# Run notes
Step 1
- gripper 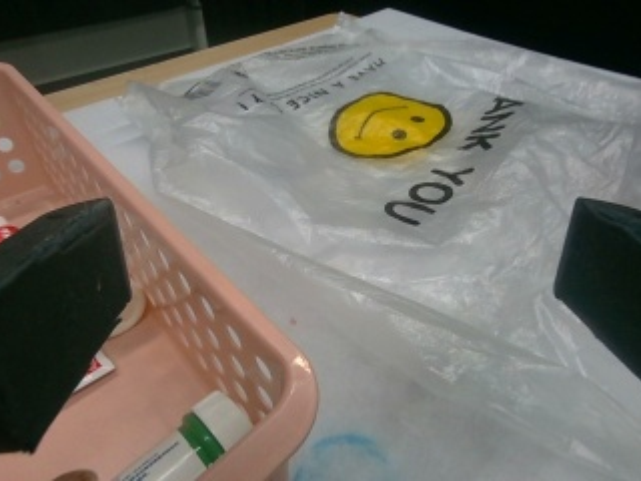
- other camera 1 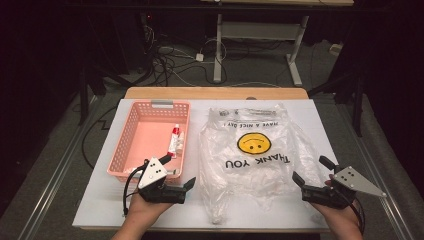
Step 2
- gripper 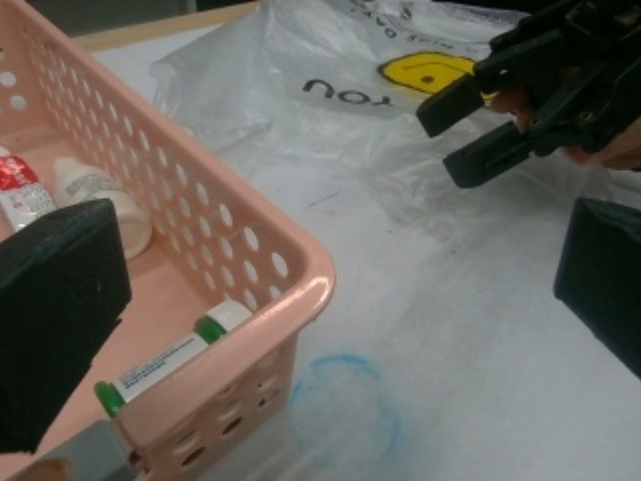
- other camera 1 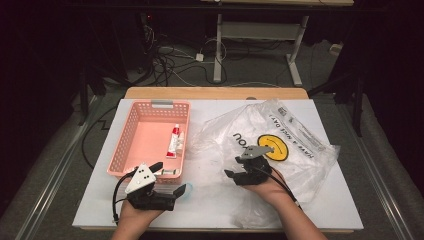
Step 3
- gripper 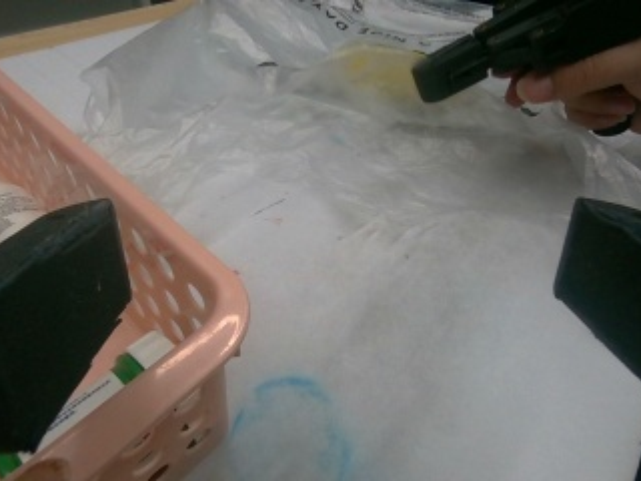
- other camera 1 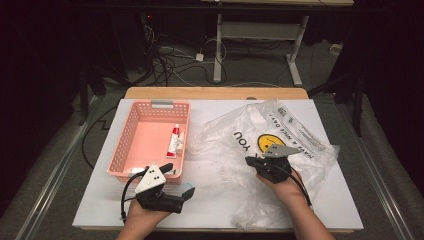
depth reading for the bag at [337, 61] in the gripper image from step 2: 40 cm
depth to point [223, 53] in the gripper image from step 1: 52 cm
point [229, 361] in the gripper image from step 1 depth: 15 cm
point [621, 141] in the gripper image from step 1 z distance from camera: 35 cm
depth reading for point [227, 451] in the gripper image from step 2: 16 cm
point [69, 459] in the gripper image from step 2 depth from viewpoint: 8 cm
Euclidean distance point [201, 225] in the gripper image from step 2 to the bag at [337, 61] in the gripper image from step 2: 28 cm
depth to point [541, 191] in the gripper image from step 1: 30 cm
